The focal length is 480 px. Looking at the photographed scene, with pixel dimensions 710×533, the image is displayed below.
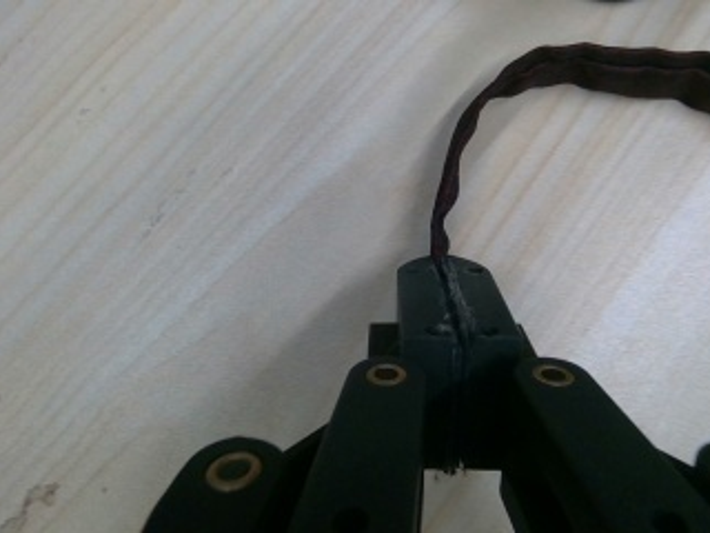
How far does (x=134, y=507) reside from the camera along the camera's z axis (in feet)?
0.372

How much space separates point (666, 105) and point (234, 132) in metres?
0.107

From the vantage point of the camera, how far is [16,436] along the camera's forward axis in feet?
0.385

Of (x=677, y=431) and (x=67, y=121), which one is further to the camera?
(x=67, y=121)

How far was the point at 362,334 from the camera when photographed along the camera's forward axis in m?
0.113

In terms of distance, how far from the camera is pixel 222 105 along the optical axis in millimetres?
122

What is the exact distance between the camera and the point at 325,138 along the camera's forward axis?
11.9cm

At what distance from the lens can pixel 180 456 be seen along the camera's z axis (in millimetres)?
114

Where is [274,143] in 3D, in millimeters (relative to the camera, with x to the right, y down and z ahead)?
(-19, -30, 120)

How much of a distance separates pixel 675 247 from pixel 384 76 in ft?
0.269

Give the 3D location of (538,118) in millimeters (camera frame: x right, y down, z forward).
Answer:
(45, -36, 115)

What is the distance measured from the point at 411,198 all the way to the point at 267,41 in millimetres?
54

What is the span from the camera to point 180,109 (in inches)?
4.82

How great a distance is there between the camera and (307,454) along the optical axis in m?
0.066

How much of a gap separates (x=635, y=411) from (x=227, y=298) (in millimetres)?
99
